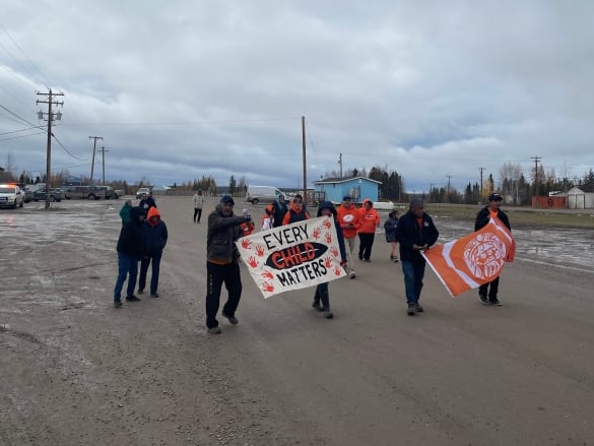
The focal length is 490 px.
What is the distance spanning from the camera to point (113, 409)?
433 centimetres

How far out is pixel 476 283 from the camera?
25.8ft

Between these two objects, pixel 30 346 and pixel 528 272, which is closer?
pixel 30 346

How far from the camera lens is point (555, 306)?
783 centimetres

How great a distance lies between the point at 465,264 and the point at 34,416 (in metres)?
6.34

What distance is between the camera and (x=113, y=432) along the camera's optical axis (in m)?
3.93

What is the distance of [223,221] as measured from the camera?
659 cm

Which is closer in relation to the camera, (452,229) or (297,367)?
(297,367)

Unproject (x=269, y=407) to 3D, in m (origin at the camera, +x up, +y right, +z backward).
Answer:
(-1.61, -0.23, -4.27)

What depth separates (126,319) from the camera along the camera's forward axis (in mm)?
7400

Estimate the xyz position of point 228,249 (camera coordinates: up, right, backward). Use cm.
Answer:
(-36, -91, -664)

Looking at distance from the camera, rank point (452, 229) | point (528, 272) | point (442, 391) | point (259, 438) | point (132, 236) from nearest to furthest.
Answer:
point (259, 438), point (442, 391), point (132, 236), point (528, 272), point (452, 229)

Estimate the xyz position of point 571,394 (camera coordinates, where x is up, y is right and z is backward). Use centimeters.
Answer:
(-157, 251, -430)

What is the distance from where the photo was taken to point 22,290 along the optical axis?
953 cm

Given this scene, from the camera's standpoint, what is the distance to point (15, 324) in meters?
7.10

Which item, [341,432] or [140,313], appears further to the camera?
[140,313]

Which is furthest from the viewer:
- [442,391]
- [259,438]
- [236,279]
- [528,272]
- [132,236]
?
[528,272]

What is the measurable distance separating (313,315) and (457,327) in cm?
215

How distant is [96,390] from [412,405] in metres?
2.95

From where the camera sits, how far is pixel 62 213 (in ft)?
114

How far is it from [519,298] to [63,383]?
722cm

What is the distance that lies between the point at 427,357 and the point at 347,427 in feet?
6.13

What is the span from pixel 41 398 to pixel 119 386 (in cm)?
65
